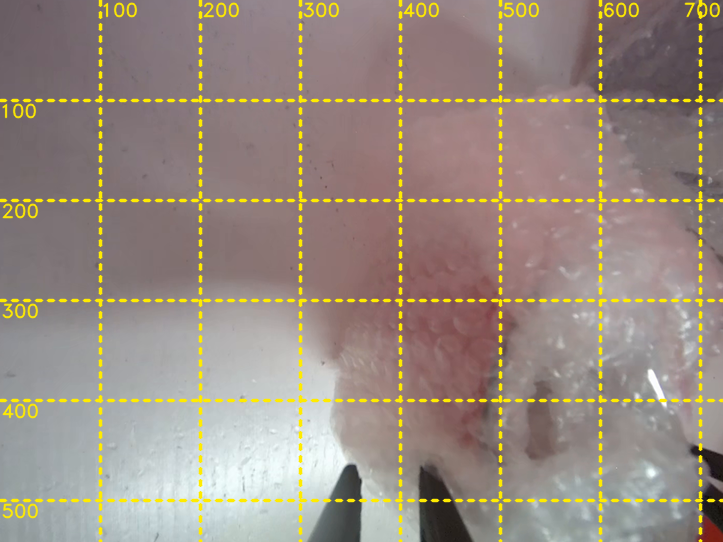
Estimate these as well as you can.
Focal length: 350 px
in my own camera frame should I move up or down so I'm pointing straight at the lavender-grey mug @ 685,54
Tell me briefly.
Go up to aim at the lavender-grey mug @ 685,54.
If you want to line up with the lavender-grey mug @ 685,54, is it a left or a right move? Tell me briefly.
That's right.
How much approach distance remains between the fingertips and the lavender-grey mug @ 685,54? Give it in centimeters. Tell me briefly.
12.0 cm more.
